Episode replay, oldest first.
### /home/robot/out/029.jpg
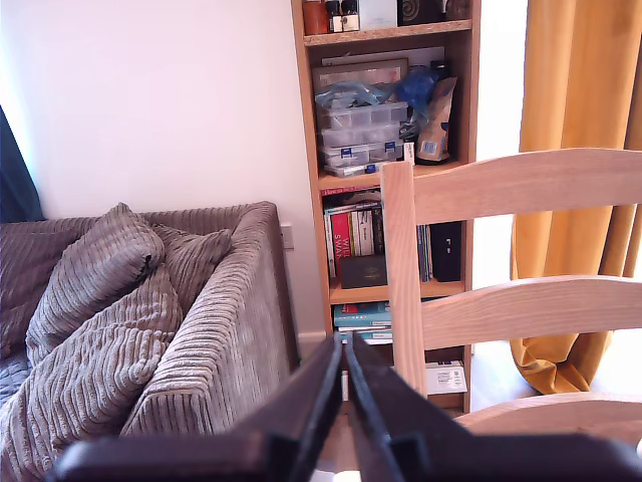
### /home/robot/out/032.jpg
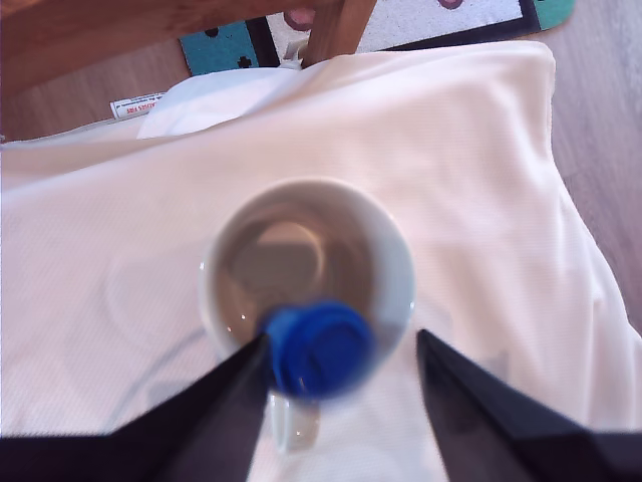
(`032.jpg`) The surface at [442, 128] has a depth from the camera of 270mm.
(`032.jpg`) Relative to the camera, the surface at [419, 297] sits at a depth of 266mm.
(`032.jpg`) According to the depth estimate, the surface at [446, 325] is 269mm from the camera.
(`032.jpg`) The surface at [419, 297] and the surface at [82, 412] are 183mm apart.
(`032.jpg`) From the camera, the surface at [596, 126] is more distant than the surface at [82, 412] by 855mm.
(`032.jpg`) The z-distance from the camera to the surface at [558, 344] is 289mm.
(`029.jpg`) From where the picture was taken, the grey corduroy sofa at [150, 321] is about 888mm away.
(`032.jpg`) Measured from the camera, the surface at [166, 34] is 262mm away.
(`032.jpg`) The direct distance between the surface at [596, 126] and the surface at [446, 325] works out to 1030mm.
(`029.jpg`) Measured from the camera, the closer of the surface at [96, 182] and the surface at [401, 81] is the surface at [401, 81].
